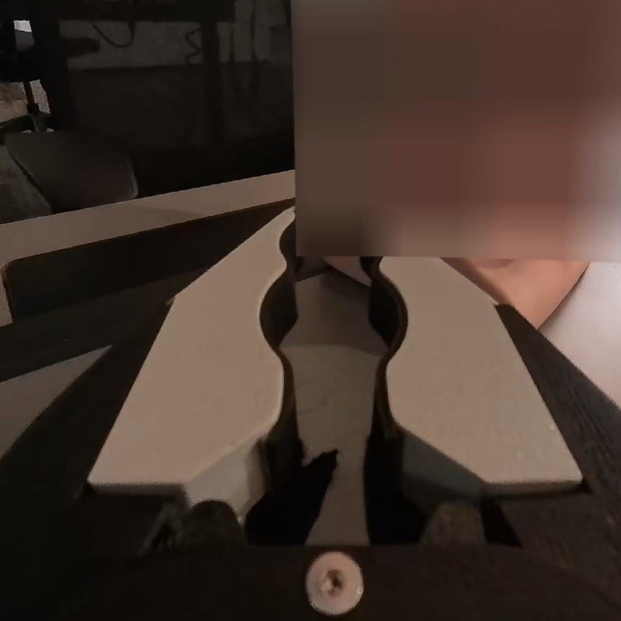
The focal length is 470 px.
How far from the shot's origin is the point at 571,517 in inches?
2.41

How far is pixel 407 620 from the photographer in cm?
5.0

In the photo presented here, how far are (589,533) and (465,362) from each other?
0.098 ft

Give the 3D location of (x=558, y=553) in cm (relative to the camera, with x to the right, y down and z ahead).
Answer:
(3.0, 2.9, 5.8)

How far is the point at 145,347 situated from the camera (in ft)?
0.289

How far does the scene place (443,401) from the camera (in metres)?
0.076

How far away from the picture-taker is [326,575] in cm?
5.5

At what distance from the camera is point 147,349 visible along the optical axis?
8.8 centimetres

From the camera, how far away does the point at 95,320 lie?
0.942 feet

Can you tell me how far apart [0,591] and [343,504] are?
0.512ft

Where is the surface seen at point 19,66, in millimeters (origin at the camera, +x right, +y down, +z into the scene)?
(-1240, -1054, 2005)

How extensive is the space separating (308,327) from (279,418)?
21.3cm

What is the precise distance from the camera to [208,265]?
34.0 centimetres

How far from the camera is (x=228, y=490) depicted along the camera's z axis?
7.0 centimetres

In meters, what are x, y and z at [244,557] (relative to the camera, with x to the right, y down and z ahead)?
(-0.007, 0.027, 0.056)
